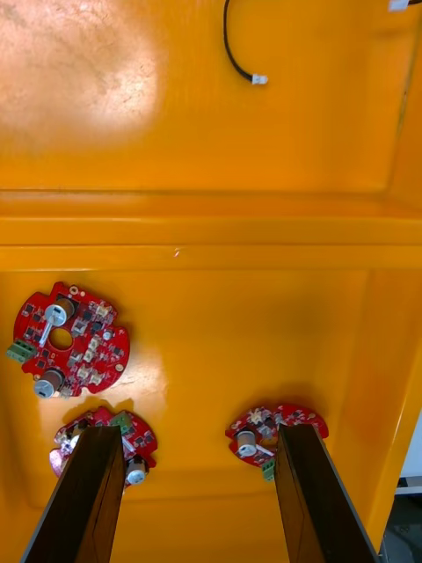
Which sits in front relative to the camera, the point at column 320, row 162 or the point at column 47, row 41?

The point at column 47, row 41, by the look of it.

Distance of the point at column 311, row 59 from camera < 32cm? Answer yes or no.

yes

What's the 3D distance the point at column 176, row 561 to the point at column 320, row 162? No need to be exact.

roughly 37cm

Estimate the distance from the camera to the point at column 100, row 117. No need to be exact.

22cm or so.

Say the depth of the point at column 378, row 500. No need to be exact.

It's roughly 28cm from the lens.

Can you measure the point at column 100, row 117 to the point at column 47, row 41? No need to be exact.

That's roughly 5cm.

